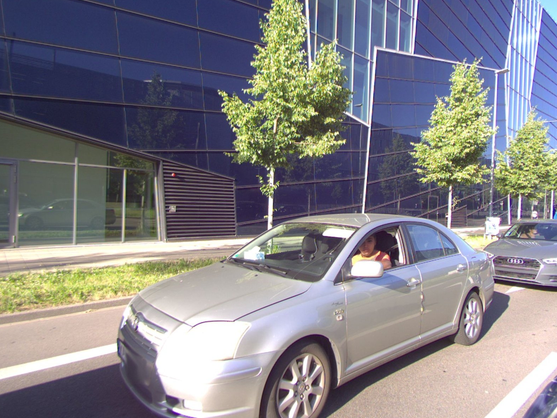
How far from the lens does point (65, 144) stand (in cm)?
1159

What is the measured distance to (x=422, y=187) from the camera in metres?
22.2

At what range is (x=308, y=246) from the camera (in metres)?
4.24

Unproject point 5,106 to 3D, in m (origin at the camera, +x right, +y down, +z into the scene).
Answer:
(-6.85, -2.49, 8.85)

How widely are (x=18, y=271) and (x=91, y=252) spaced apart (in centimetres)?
239

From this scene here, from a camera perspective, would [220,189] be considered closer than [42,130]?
No

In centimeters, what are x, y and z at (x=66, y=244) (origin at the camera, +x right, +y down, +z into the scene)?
(-609, 98, 1016)

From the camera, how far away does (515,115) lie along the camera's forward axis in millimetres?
32665

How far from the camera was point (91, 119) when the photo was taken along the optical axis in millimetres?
10155

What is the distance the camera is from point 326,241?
13.1ft

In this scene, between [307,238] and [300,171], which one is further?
[300,171]

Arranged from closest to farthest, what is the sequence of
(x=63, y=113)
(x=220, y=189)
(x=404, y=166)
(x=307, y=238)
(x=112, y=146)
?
(x=307, y=238), (x=63, y=113), (x=112, y=146), (x=220, y=189), (x=404, y=166)

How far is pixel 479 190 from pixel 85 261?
2848cm

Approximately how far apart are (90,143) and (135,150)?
1243 mm

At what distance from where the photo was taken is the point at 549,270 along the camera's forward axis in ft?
21.8

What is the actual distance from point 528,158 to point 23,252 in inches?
975

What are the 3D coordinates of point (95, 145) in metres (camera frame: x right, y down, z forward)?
(-5.44, -1.81, 10.51)

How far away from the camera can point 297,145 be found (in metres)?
8.84

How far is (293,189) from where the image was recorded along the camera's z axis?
15.2 m

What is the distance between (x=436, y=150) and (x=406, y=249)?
12.8 m

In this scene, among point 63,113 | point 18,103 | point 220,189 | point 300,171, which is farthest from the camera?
point 300,171

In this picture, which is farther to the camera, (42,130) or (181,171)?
(181,171)

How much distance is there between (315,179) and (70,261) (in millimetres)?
10573
